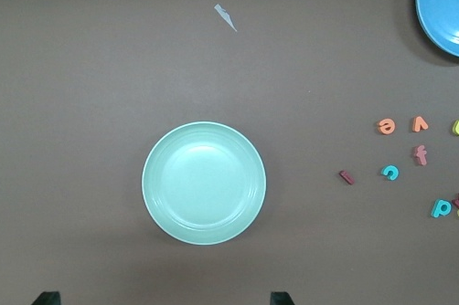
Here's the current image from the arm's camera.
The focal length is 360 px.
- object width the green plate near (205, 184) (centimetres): 19.7
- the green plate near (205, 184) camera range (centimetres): 58.5
